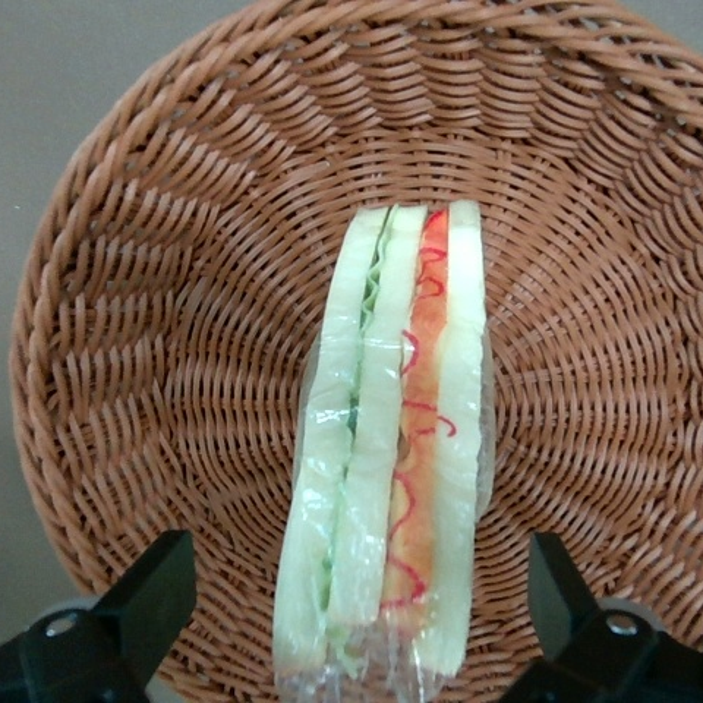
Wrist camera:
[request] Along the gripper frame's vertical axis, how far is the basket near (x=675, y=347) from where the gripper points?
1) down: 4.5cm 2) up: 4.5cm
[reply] 2
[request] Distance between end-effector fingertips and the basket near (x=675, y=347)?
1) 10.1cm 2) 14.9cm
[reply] 2
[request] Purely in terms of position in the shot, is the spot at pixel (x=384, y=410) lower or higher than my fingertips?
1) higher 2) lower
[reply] 1
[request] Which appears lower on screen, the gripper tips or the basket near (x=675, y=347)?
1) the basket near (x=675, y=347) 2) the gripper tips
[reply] 2
